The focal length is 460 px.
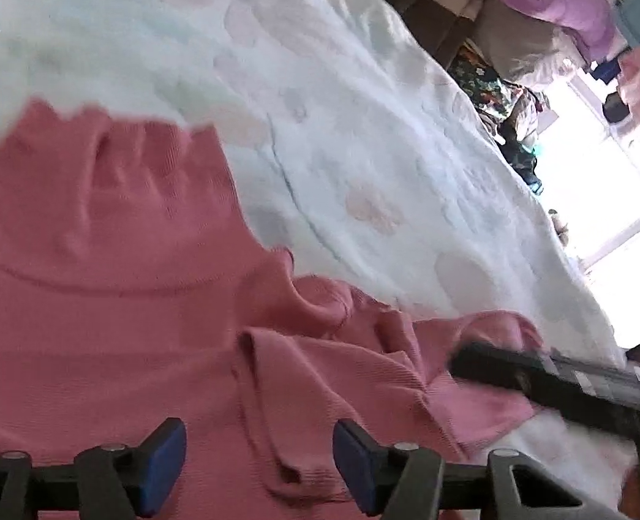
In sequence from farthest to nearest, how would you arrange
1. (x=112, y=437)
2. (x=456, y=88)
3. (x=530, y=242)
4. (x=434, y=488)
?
(x=456, y=88) > (x=530, y=242) > (x=112, y=437) > (x=434, y=488)

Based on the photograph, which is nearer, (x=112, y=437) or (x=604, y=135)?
(x=112, y=437)

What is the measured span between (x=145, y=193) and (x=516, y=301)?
43.9cm

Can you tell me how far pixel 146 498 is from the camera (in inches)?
3.31

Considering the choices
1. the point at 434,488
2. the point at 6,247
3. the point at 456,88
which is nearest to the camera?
the point at 434,488

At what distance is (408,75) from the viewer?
81.1cm

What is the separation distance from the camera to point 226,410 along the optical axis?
199mm

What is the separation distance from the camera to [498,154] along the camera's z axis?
0.835 meters

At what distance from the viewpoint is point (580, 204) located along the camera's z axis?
8.664ft

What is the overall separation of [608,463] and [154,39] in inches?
28.34

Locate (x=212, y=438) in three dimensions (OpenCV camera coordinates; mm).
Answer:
(-46, 78, 185)

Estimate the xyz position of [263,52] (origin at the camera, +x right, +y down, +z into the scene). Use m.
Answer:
(-0.060, -0.250, 0.507)

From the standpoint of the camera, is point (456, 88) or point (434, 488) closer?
point (434, 488)

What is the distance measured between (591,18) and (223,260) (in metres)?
1.796

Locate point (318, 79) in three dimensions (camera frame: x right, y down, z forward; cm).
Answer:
(0.3, -22.5, 53.9)

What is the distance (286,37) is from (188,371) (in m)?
0.522

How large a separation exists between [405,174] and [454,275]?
5.19 inches

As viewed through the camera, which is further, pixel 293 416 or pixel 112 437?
pixel 293 416

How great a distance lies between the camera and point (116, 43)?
1.135ft

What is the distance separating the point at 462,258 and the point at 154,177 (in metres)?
0.330

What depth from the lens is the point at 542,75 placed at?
154.8cm

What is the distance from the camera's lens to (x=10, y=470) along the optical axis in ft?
0.235

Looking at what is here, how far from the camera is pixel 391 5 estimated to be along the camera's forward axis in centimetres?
147.3
